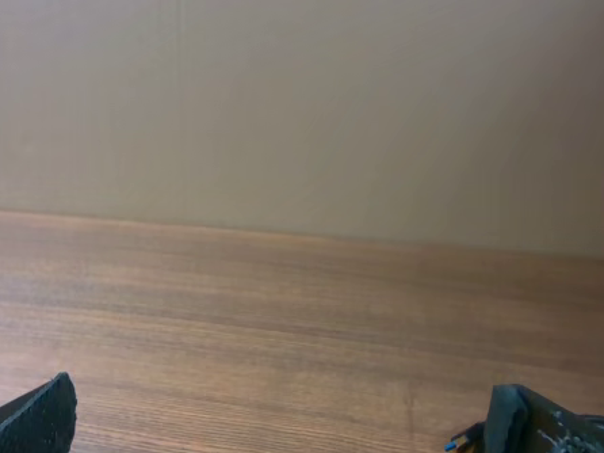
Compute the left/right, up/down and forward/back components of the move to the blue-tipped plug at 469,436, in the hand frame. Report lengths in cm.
To get to the blue-tipped plug at 469,436: 13.0 cm right, 18.8 cm down and 15.9 cm forward.
